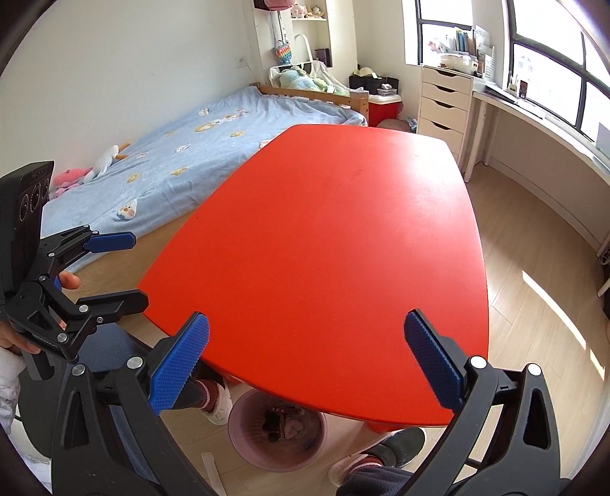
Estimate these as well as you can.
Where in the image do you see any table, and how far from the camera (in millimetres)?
<336, 236>, 352 millimeters
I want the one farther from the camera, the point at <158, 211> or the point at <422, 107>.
the point at <422, 107>
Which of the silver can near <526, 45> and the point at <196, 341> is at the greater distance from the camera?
I can't spot any silver can.
